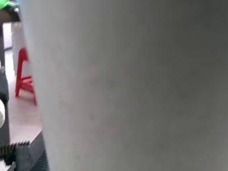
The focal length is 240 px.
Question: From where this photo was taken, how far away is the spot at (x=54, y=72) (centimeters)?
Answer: About 4.7 cm from the camera.

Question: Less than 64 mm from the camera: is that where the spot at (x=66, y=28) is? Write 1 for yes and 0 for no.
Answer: 1

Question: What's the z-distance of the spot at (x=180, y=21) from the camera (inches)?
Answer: I'd say 1.5 in.

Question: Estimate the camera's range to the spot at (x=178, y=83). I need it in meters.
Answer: 0.042 m from the camera.

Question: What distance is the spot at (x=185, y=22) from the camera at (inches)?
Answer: Estimated at 1.5 in.

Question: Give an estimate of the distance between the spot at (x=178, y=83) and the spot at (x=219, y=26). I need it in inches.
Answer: 0.4 in

